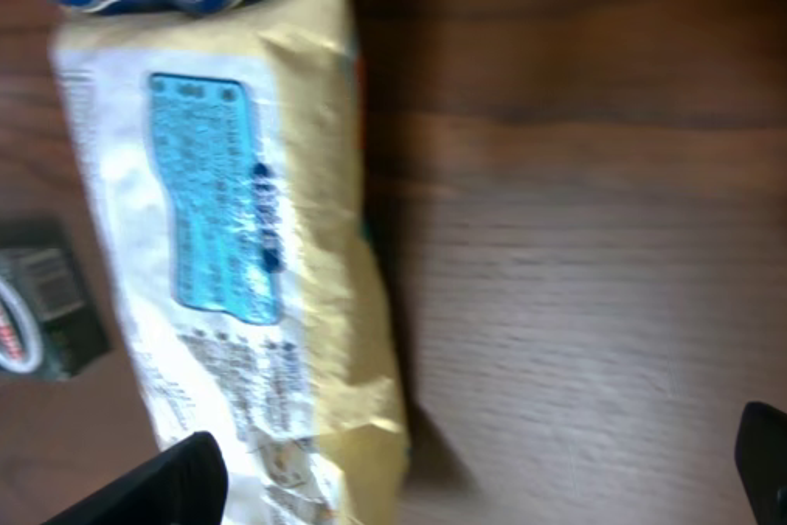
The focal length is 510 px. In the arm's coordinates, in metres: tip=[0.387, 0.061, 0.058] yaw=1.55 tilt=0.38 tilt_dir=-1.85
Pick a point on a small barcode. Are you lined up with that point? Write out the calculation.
Small barcode: at (50, 278)
Spot straight below the gripper: (546, 323)
Gap right in the image: about -0.227 m
Gap up in the image: about -0.012 m (as if seen from straight overhead; perspective puts the point's pixel above the landing spot)
Image right, in the arm's axes = (cos(yaw), sin(yaw)) = (cos(1.55), sin(1.55)) = (0.021, 1.000)
Image up, in the arm's axes = (-sin(yaw), cos(yaw)) = (-1.000, 0.021)
Move = gap right * image right + gap up * image up = -0.227 * (0.021, 1.000) + (-0.012) * (-1.000, 0.021) = (0.007, -0.227) m
Target = tip + move = (0.387, 0.061) + (0.007, -0.227) = (0.394, -0.166) m
Length of the move = sqrt(0.007^2 + (-0.227)^2) = 0.227 m
Lined up (within 0.02 m)? 0.227 >= 0.02, so no
